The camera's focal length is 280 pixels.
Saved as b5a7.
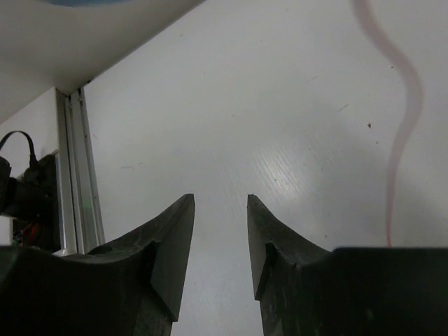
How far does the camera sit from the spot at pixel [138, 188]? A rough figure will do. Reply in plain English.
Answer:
42 centimeters.
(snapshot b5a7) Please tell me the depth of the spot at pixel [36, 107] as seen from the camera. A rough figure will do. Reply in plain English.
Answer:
Roughly 62 centimeters.
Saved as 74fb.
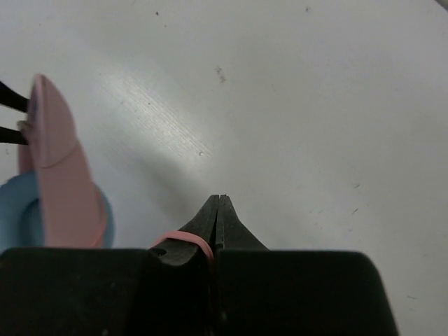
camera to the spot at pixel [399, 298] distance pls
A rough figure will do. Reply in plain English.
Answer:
Around 39 centimeters.
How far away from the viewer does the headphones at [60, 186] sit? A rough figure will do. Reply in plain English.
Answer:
The headphones at [60, 186] sit about 16 centimeters away.
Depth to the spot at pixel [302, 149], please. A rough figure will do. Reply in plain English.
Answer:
About 40 centimeters.
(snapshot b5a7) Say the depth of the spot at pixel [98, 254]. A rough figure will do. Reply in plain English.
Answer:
About 7 centimeters from the camera.
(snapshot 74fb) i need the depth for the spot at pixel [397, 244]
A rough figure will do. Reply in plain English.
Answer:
About 40 centimeters.
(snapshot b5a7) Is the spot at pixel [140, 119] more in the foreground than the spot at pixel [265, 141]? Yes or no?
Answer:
no
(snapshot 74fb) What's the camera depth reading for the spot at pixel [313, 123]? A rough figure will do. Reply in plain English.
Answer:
It's about 41 centimeters away.
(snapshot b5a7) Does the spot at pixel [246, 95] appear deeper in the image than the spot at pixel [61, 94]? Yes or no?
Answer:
no
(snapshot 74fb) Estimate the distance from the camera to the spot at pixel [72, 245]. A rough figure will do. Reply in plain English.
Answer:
15 centimeters, roughly.
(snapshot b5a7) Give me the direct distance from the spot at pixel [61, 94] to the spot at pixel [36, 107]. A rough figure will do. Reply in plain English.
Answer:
About 6 centimeters, straight-line.
